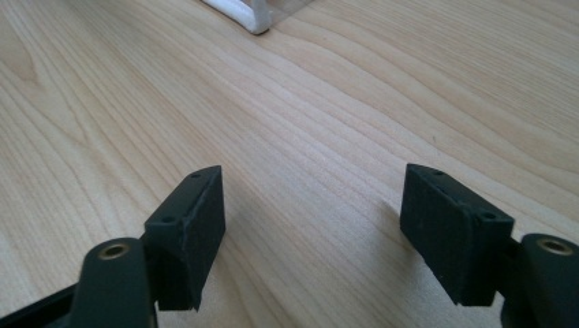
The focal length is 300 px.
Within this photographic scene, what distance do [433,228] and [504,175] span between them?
63mm

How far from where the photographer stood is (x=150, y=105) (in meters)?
0.133

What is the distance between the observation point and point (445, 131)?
0.125 meters

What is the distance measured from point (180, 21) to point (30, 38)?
0.255 feet

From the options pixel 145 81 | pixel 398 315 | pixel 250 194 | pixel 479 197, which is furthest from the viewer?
pixel 145 81

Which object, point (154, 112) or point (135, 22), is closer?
point (154, 112)

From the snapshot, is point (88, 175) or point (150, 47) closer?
point (88, 175)

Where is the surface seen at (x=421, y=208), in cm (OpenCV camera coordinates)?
(3.6, 1.2, 8.0)

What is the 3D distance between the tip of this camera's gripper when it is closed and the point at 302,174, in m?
0.006

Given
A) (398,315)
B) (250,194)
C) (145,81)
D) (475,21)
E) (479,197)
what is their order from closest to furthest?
(479,197) < (398,315) < (250,194) < (145,81) < (475,21)

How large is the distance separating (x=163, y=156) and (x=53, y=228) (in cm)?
4.5

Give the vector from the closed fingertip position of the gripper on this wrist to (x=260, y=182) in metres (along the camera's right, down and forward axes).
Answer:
(-0.020, 0.001, 0.002)

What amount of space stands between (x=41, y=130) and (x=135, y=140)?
0.042 metres

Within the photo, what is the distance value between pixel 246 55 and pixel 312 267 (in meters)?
0.107

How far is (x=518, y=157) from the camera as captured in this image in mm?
119

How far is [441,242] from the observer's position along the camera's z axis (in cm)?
7.1

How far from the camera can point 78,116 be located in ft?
0.426

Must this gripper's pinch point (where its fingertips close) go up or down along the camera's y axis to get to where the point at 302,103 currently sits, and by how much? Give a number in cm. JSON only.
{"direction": "up", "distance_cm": 3.4}

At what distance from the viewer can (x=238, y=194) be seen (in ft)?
0.366

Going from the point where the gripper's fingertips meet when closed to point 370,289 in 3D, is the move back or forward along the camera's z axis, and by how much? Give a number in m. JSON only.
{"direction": "back", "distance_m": 0.017}

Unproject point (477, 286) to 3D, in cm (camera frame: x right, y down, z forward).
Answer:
(4.1, 2.6, 6.4)

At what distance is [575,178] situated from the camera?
11.4cm

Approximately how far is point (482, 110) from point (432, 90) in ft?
0.075

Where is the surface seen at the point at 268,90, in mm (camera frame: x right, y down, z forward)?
(-10, -34, 137)

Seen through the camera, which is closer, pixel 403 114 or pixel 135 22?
pixel 403 114

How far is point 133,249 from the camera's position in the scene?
0.192ft

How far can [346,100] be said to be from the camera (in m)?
0.135
